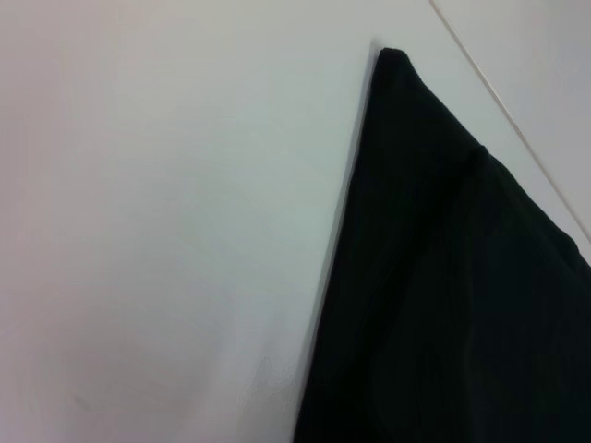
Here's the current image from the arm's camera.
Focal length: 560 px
**Question:** Range to the spot at pixel (375, 226)?
**Answer:** 23.8 centimeters.

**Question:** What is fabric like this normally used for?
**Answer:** Fabric like this is normally used for clothing or for covering things.

**Question:** Which object lies further away from the lens, the spot located at (461, 296) or the spot at pixel (489, 54)?
**Answer:** The spot at pixel (489, 54).

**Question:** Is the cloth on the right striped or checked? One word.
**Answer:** Neither

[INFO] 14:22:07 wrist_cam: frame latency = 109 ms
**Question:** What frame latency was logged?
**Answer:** 109 ms

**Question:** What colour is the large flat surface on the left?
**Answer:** The surface is white.

**Question:** How far apart are the spot at pixel (375, 226) and the spot located at (461, 296) in real space, point to point?
**Answer:** 5.1 centimeters.

**Question:** Is the spot at pixel (190, 241) less than 8.4 centimeters away from where the picture was taken?
**Answer:** No.

